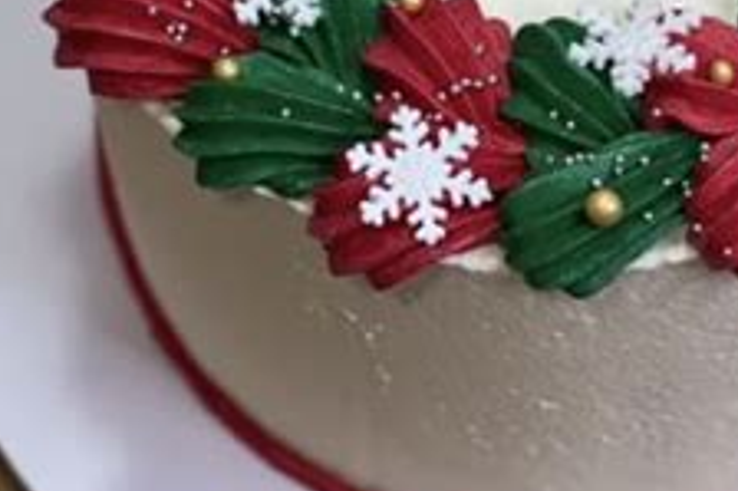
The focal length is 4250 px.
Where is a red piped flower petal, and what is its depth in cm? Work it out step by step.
Position in the image: (400, 238)
Endpoints: (324, 245), (518, 179)
Apparent size = √((518 - 324)² + (245 - 179)²) = 205 px
Physical size ≈ 3.5 cm
Distance from the camera = focal length · physical size / apparent size = 4250 · 3.5 / 205 = 72.6 cm
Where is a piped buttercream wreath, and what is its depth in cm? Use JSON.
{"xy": [634, 74], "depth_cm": 73.1}
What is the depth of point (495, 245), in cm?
73.3
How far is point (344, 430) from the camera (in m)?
0.800
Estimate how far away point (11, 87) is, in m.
0.875
